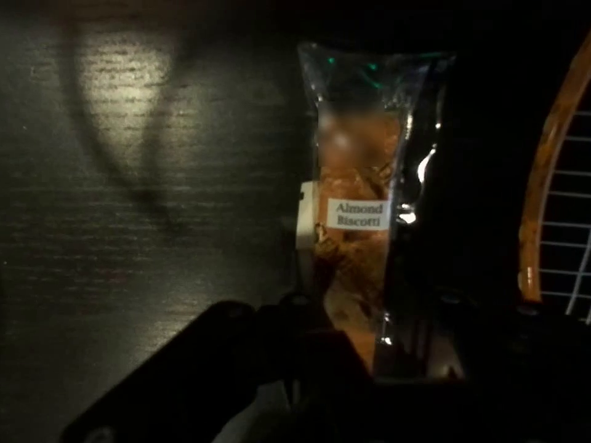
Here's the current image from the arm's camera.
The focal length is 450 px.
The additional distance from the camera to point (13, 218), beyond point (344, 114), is 45 millimeters.
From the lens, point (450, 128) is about 161 millimeters away.
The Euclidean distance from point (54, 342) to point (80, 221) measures 62 millimeters.
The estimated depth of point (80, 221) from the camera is 174 millimeters.
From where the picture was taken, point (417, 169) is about 166 millimeters away.
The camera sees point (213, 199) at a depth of 171 millimeters.
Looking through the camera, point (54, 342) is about 195 millimeters away.
